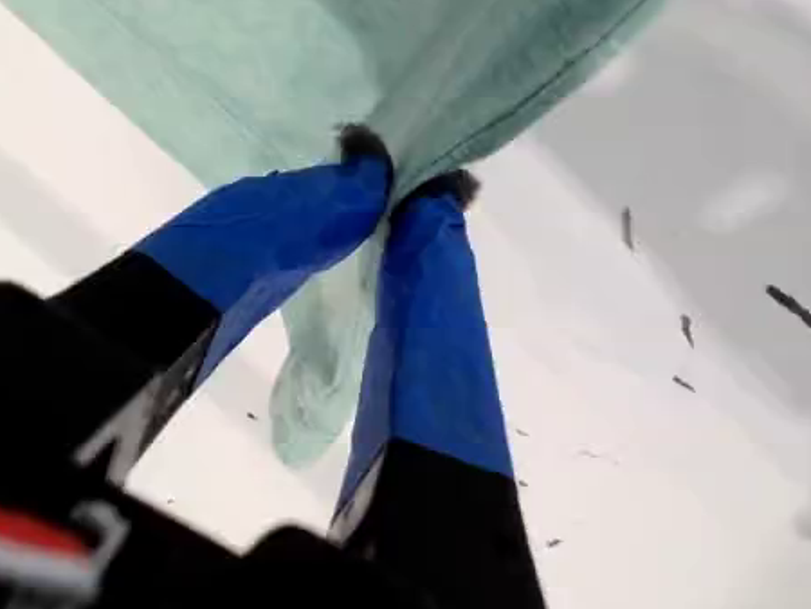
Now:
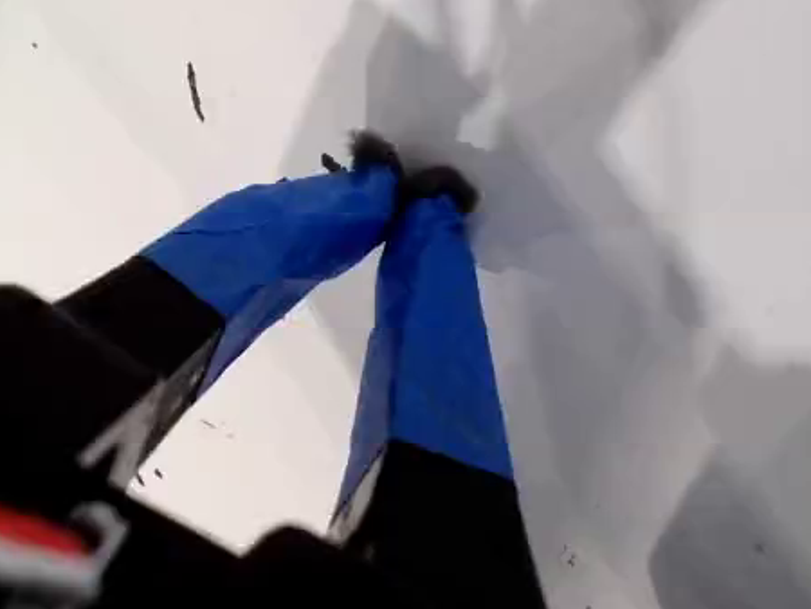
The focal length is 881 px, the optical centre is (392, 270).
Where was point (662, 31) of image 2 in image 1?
out of view
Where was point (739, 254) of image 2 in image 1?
out of view
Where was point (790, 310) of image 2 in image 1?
out of view
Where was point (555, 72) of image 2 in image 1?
out of view
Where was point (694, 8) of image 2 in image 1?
out of view
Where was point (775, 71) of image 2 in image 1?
out of view
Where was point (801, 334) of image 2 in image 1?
out of view
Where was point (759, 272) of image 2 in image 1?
out of view
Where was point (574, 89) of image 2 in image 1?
out of view
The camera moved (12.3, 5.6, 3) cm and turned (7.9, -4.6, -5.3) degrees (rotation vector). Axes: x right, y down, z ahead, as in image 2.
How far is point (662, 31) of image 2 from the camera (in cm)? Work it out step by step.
Same point in image 1: out of view, so can't triangulate
Depth by eye ≈ 12.7 cm
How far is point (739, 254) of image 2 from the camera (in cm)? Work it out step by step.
Same point in image 1: out of view, so can't triangulate
Depth by eye ≈ 13.5 cm
